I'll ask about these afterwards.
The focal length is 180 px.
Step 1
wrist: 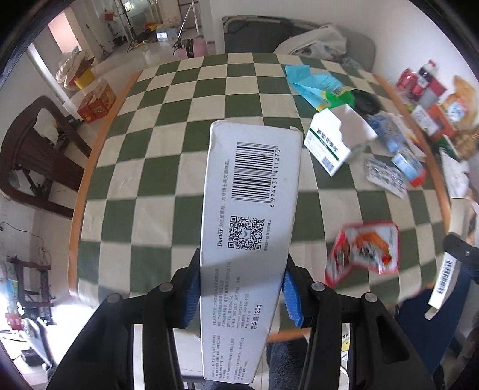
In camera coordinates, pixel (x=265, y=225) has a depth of 9.4 cm.
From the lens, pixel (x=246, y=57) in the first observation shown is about 41.9 cm away.
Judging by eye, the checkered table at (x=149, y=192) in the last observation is 27.8 cm from the camera.
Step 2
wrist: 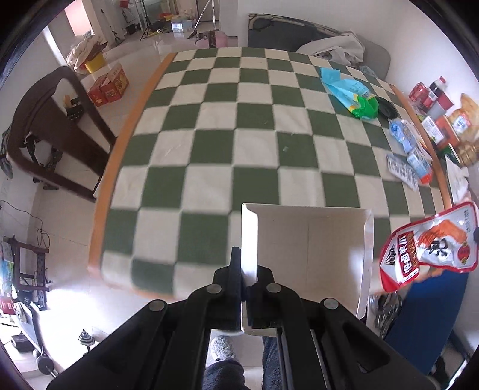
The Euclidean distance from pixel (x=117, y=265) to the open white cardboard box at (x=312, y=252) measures 27.6 cm.
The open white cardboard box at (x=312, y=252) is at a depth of 12.8 cm.
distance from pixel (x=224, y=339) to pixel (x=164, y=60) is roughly 120.3 cm
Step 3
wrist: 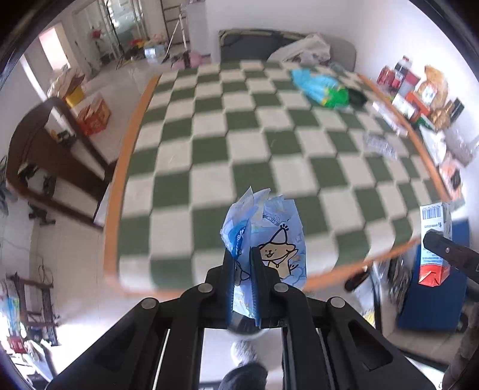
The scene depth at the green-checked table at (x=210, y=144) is 34.7 cm.
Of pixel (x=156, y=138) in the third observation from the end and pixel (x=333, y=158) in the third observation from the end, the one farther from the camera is pixel (x=156, y=138) in the third observation from the end.
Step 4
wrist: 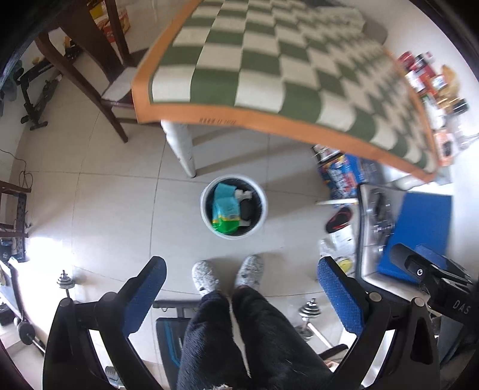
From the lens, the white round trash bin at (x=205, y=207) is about 67.4 cm away.
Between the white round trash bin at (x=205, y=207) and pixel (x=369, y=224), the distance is 64.6 cm.
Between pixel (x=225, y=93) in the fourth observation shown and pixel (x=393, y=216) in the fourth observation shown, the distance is 83.4 cm.
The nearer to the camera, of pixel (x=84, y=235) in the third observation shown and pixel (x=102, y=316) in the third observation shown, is pixel (x=102, y=316) in the third observation shown.
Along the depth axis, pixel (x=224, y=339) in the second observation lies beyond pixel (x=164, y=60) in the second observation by 33.2 cm.
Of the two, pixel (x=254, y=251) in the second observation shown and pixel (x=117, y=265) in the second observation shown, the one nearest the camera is pixel (x=254, y=251) in the second observation shown.
